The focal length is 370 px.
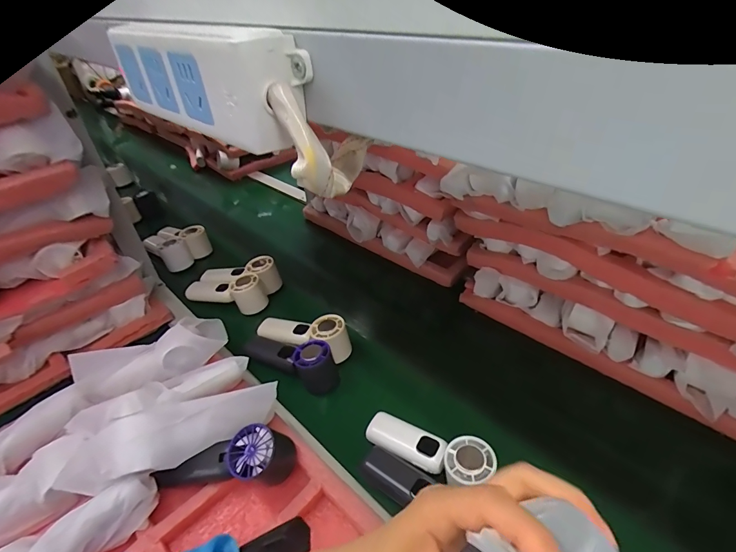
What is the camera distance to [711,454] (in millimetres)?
538

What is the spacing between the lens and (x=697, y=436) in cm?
55.1

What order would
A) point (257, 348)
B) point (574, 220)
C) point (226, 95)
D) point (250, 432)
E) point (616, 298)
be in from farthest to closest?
1. point (257, 348)
2. point (616, 298)
3. point (574, 220)
4. point (250, 432)
5. point (226, 95)

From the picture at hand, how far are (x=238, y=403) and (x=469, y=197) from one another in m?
0.414

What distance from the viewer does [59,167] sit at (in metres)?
0.481

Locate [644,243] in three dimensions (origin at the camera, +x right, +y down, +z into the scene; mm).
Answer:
(300, -35, 405)

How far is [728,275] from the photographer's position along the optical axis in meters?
0.370

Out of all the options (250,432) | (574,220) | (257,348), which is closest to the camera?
(250,432)

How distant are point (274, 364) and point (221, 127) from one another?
399mm

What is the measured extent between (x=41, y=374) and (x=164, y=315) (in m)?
0.176

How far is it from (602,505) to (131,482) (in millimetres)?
683

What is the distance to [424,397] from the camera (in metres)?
0.690

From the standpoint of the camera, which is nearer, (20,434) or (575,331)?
(20,434)

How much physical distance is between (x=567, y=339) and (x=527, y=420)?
0.225 meters

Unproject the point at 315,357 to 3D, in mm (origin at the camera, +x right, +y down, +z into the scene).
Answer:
(-71, 112, 514)

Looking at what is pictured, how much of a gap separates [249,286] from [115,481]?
1.122 ft

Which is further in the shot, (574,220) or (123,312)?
(123,312)

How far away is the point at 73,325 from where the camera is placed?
57.6 centimetres

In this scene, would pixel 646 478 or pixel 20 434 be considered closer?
pixel 20 434

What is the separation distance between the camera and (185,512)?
0.384 m

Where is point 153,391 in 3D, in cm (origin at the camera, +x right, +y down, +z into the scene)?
(-26.4, 14.2, 46.2)

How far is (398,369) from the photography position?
65.2 cm

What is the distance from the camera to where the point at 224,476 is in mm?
393
